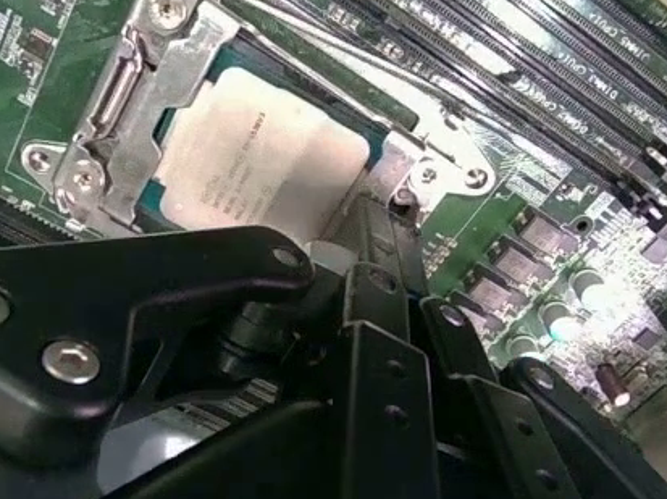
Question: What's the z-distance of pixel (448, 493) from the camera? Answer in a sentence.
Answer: It's about 3.4 in away.

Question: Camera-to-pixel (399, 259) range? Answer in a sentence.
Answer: It's about 5.6 in away.

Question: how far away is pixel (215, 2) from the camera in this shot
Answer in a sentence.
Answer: It's 5.6 in away.

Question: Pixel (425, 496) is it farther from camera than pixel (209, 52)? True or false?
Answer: false

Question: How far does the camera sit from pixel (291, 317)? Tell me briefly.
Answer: Close to 4.4 in.

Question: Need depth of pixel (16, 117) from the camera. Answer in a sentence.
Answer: I'd say 6.2 in.

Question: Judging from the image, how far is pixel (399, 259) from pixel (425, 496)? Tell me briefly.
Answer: Roughly 2.9 in.

